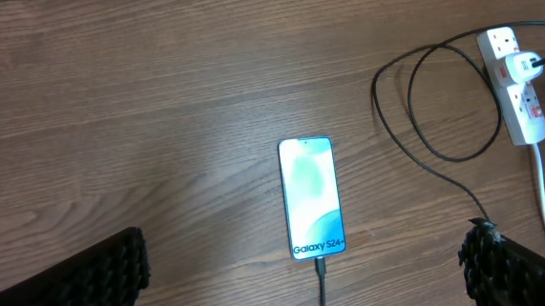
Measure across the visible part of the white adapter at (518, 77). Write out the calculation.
Real size ≈ 20.2 cm
Edges: (501, 28), (540, 140)
Apparent size = √((540 - 501)² + (140 - 28)²) = 119 px
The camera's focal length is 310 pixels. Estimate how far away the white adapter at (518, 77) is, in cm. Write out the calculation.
Depth = focal length · real size / apparent size = 310 · 20.2 / 119 = 52.6 cm
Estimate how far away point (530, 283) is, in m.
0.070
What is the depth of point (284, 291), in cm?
39.7
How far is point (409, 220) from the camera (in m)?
0.458
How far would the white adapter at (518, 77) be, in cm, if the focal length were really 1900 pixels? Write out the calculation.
Depth = focal length · real size / apparent size = 1900 · 20.2 / 119 = 322.5 cm
